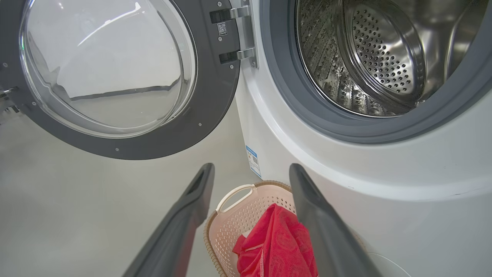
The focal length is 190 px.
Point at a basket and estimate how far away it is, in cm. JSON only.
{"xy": [231, 221], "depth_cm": 42.8}
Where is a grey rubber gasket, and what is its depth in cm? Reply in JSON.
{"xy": [352, 128], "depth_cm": 26.7}
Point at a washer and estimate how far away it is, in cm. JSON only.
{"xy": [359, 82], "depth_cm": 50.9}
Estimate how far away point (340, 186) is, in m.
0.31
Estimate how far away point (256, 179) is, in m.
0.63
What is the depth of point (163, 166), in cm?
73.8
